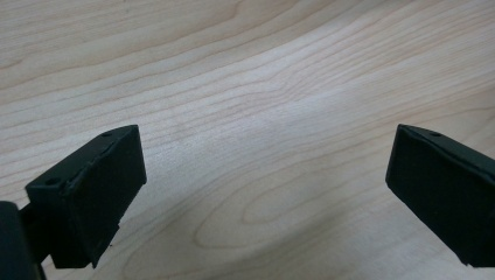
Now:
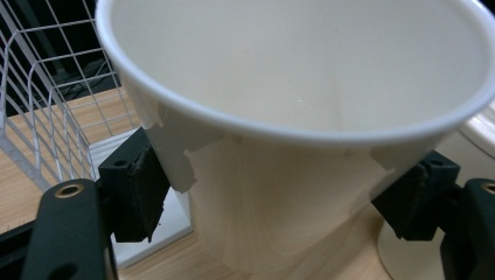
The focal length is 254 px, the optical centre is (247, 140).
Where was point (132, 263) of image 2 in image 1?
out of view
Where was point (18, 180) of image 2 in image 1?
out of view
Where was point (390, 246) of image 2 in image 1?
out of view
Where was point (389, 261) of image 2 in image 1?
out of view
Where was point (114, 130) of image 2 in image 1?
out of view
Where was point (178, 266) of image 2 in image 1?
out of view
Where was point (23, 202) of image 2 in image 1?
out of view
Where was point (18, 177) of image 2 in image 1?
out of view
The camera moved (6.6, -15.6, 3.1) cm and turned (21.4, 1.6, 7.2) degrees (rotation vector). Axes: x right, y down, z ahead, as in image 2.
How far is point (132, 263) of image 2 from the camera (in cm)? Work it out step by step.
Same point in image 1: out of view, so can't triangulate
Depth: about 19.5 cm
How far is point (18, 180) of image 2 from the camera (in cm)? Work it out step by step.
Same point in image 1: out of view, so can't triangulate
Depth: about 26.2 cm
